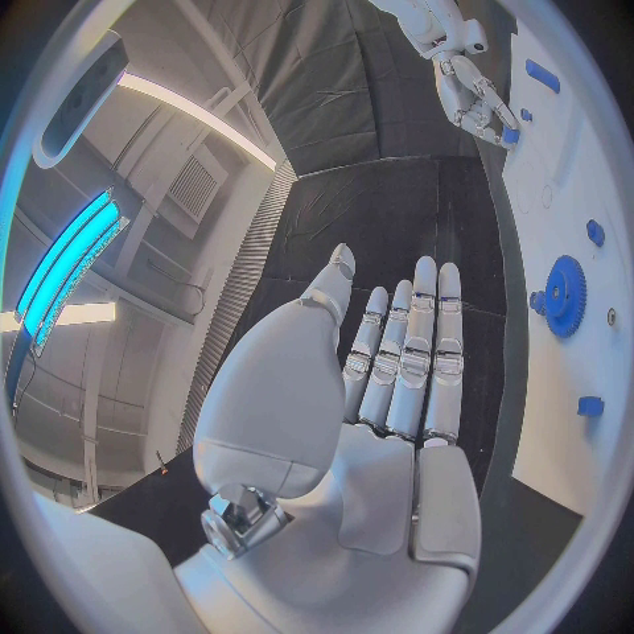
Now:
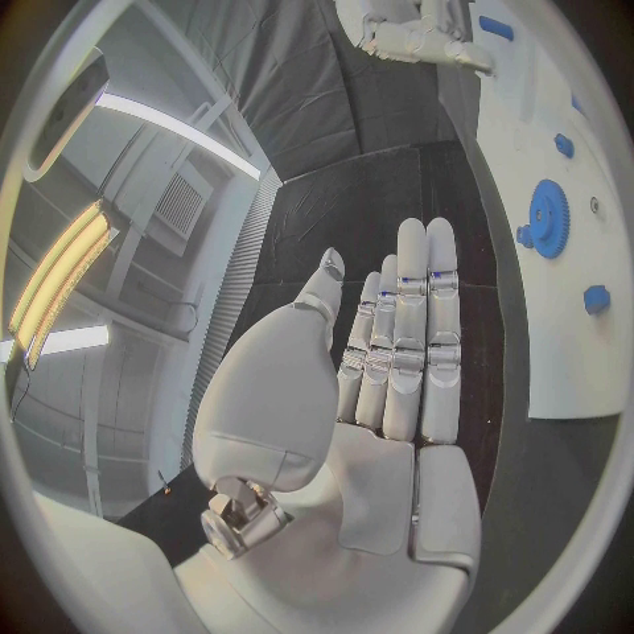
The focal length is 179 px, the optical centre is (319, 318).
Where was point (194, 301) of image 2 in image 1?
[202, 285]
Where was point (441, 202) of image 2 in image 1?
[457, 220]
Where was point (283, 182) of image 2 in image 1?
[298, 177]
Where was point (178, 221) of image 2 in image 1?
[191, 203]
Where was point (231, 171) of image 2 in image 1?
[247, 158]
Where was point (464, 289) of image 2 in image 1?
[471, 314]
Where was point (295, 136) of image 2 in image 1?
[314, 132]
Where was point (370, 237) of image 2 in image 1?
[382, 246]
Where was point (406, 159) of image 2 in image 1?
[425, 169]
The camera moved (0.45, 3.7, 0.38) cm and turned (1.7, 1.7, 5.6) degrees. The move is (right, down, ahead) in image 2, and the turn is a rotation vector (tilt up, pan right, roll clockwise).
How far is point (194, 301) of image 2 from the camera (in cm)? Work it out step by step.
Same point in image 1: (202, 285)
Lens distortion: too large to triangulate
Estimated depth ≈ 170.8 cm
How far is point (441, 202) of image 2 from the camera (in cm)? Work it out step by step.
Same point in image 1: (457, 220)
Lens distortion: too large to triangulate
Estimated depth ≈ 68.2 cm
